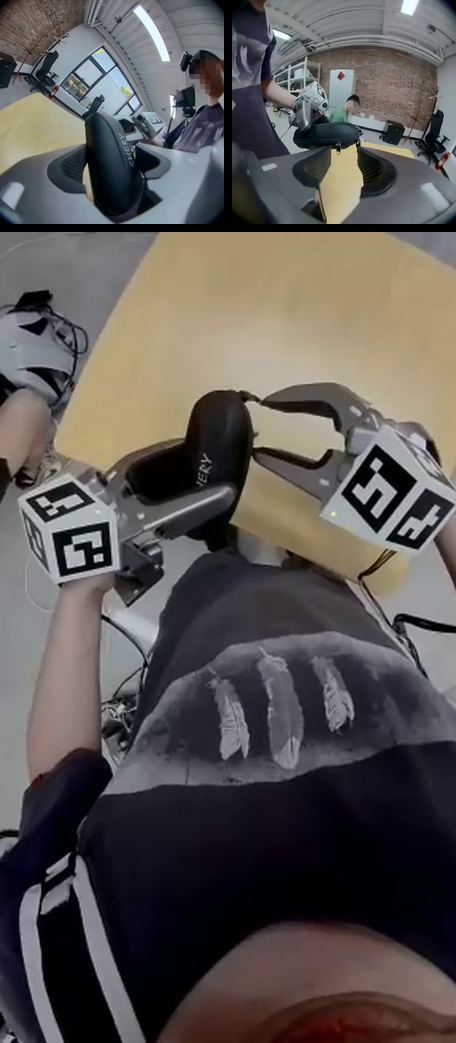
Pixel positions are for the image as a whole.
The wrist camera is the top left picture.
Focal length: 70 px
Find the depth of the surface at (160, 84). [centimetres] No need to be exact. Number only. 193
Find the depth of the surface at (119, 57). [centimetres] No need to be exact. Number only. 202
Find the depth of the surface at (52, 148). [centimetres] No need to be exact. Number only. 19
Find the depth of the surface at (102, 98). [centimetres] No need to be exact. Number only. 183
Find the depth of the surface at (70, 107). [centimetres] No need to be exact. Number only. 207
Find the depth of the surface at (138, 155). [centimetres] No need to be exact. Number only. 8
